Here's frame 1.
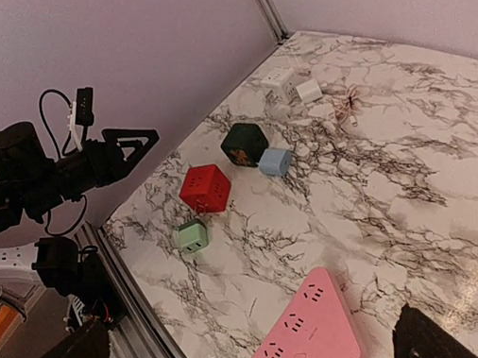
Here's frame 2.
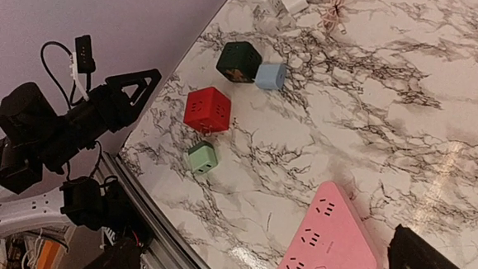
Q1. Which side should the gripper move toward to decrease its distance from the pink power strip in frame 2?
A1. Right

